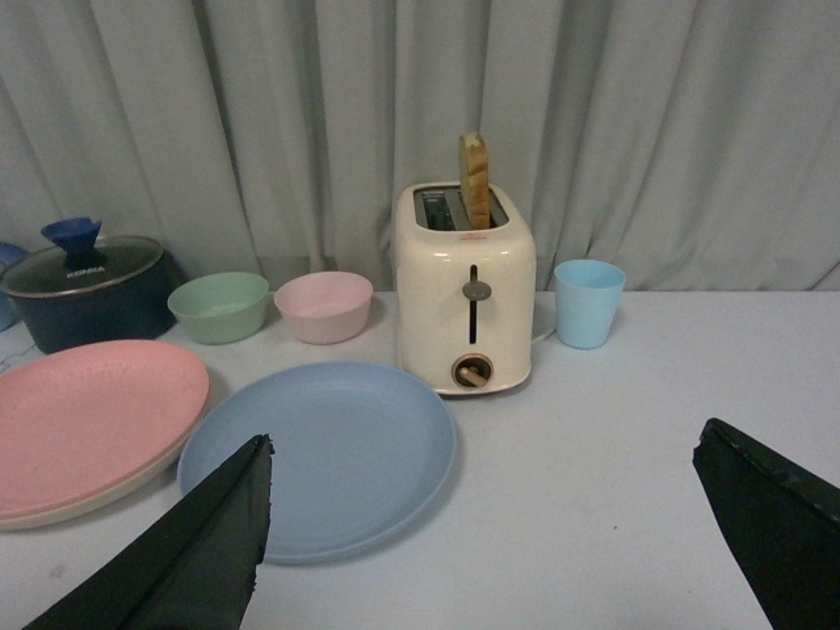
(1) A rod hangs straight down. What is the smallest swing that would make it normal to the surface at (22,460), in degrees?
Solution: 2
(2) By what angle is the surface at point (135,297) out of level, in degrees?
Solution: 89
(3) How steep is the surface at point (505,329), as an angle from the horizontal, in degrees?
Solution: 87
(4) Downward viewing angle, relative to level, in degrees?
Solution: 30
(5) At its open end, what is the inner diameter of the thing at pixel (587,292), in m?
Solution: 0.067
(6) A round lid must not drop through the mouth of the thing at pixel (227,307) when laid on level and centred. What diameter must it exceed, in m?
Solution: 0.105
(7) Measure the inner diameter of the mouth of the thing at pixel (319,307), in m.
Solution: 0.104
